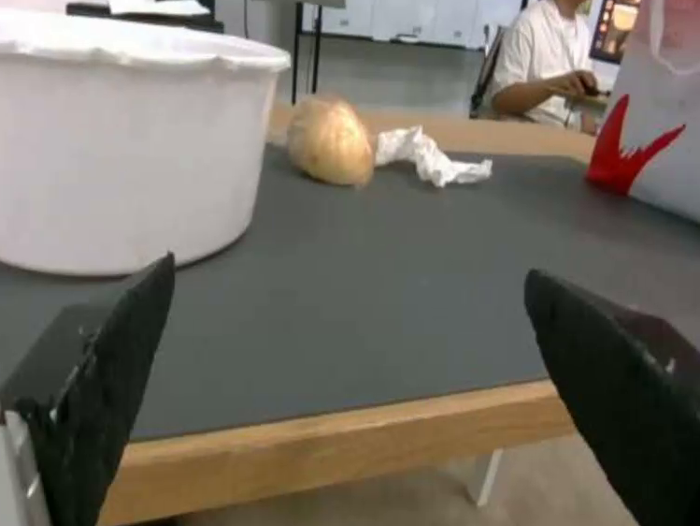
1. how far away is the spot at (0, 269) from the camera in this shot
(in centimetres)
roughly 23.7 cm
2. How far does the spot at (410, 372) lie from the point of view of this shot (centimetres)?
roughly 22.4 cm
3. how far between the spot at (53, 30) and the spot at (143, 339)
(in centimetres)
roughly 33.9 cm
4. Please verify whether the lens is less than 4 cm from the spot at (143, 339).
no
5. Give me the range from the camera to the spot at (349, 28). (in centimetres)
roughly 288.9 cm
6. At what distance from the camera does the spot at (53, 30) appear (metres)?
roughly 0.344 m
